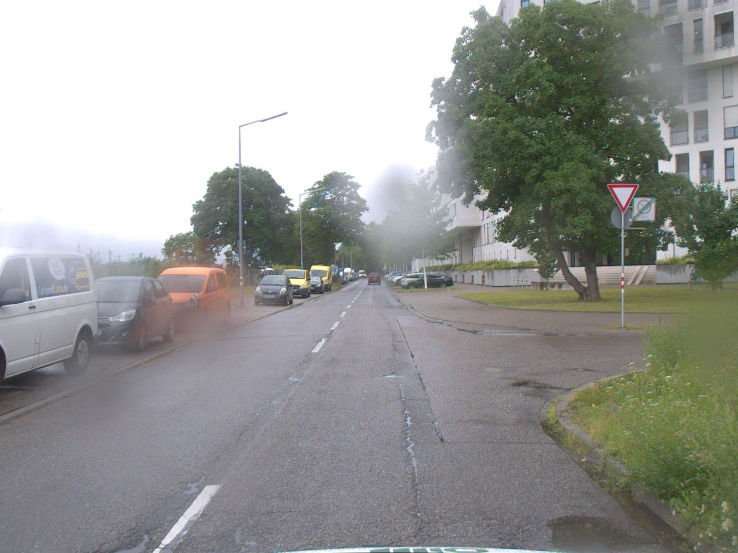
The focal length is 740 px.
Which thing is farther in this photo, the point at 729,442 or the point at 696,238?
the point at 696,238

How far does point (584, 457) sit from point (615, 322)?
14.7 metres

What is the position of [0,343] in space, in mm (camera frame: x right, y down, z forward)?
(-4714, 812, 9679)

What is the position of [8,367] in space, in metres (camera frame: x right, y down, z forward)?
(-4.72, 1.14, 9.88)

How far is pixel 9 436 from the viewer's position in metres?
7.80

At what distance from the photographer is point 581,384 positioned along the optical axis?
9.97 meters

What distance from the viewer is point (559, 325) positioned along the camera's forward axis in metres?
20.7

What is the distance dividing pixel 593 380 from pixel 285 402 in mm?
4365

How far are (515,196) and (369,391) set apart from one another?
22.0m

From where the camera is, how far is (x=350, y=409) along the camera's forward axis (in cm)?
859

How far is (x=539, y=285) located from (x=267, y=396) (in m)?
43.2

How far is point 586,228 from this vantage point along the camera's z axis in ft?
87.9

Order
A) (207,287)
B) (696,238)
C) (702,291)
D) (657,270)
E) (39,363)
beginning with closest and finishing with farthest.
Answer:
(39,363) → (207,287) → (696,238) → (702,291) → (657,270)

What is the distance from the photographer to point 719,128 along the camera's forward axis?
54214mm

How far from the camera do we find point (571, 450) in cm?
673

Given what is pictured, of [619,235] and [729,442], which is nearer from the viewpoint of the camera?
[729,442]

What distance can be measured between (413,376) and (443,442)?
15.1 feet

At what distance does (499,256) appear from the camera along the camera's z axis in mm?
78052

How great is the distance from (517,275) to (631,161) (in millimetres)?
32795

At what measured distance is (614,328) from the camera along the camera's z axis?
1921cm

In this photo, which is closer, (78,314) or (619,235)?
(78,314)

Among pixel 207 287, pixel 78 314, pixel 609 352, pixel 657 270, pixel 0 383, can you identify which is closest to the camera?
pixel 0 383

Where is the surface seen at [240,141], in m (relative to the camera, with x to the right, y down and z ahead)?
(-6.24, -6.25, 36.39)
